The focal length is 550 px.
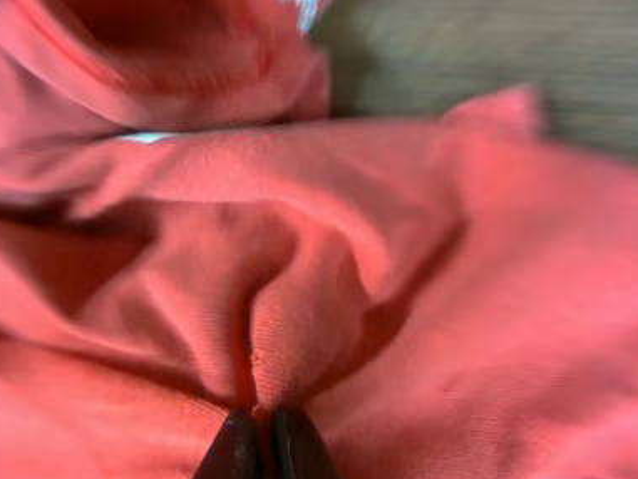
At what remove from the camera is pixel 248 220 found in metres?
0.111

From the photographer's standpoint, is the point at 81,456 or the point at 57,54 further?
the point at 81,456

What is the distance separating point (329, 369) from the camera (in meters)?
0.110

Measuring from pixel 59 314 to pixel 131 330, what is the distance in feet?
0.053

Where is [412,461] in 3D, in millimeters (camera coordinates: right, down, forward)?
(20, 47, 117)

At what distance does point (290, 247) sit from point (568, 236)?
5.7cm

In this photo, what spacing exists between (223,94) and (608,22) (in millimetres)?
91

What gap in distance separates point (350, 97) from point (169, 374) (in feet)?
0.286

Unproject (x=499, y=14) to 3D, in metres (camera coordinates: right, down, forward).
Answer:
(0.044, -0.055, 0.135)

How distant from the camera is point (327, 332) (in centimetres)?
10.9

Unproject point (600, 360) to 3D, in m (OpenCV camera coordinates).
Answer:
(0.057, 0.025, 0.116)

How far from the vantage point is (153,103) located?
4.07 inches

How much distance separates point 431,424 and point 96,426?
2.81 inches

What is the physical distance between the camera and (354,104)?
15.1 centimetres

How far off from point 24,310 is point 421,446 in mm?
89

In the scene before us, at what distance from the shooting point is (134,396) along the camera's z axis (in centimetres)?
11.1

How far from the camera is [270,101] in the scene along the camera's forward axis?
0.117 meters

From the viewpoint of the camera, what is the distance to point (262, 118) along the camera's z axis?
11.8 cm

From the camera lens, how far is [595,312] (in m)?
0.114
